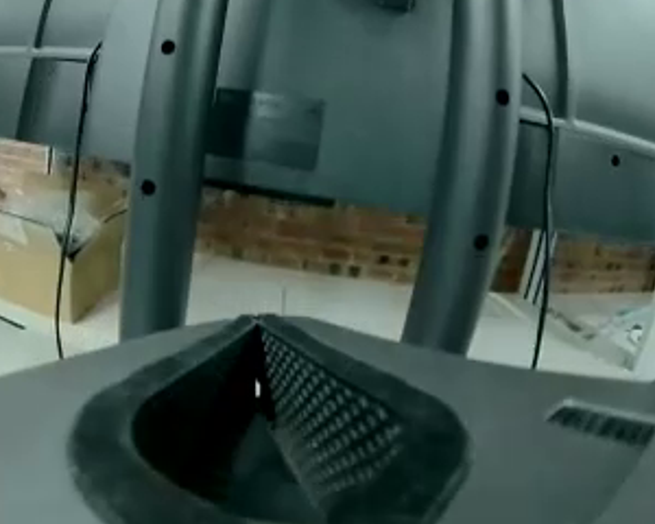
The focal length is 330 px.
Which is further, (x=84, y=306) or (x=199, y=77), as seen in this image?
(x=84, y=306)

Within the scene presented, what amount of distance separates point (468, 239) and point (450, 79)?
10.4 centimetres

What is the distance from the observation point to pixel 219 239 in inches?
46.71

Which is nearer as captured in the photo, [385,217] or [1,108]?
[1,108]

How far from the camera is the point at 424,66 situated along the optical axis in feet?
0.81

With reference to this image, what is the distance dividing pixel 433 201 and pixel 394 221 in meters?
1.04

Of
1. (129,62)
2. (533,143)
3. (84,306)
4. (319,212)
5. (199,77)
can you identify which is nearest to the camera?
(199,77)

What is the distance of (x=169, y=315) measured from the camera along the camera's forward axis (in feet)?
0.71

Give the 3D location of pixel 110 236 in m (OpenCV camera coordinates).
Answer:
(-0.453, -0.030, 0.610)

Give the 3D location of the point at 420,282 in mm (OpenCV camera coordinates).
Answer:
(63, 15, 237)

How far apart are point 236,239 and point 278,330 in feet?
3.72

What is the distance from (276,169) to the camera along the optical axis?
0.846ft

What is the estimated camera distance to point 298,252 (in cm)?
123.4

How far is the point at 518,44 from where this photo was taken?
177 mm

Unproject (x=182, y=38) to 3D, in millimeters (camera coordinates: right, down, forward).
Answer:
(-84, -131, 152)

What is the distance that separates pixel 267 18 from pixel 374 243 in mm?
1068

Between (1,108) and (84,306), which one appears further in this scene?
(84,306)

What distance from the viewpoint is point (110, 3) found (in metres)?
0.22

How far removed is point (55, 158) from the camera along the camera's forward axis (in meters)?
0.98

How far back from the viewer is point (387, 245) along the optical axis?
49.96 inches

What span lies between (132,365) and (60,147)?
0.31 m

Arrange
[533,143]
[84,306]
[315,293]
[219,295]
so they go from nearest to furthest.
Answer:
[533,143] → [84,306] → [219,295] → [315,293]

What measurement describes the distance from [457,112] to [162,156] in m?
0.19
